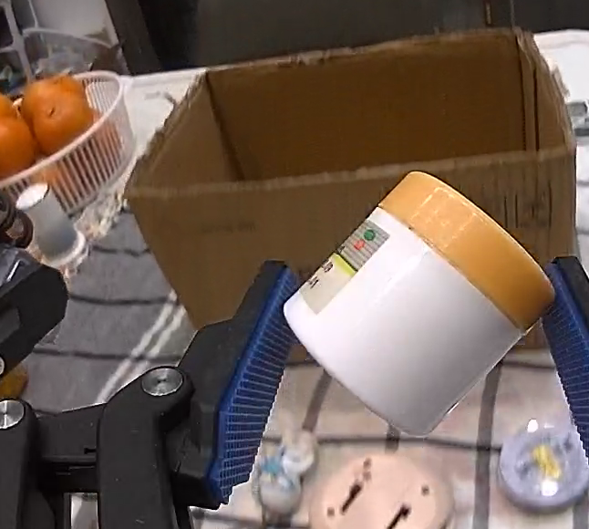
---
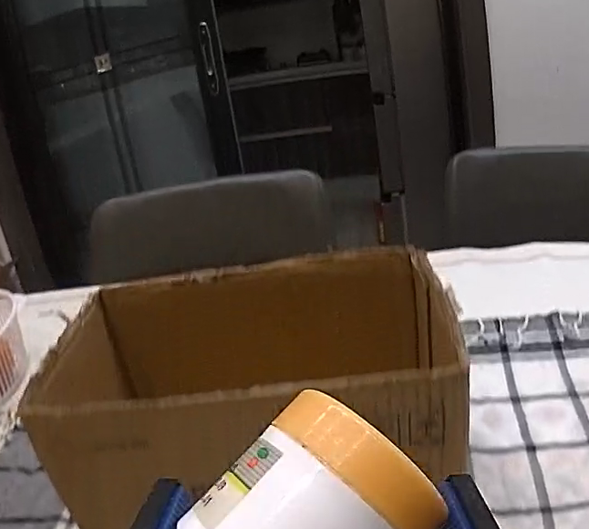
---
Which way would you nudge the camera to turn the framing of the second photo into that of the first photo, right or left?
left
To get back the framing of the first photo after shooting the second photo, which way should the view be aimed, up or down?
down
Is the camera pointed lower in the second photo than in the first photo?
no
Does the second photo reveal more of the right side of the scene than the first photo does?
yes
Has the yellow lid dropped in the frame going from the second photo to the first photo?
no
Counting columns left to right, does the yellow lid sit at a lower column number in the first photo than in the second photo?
no
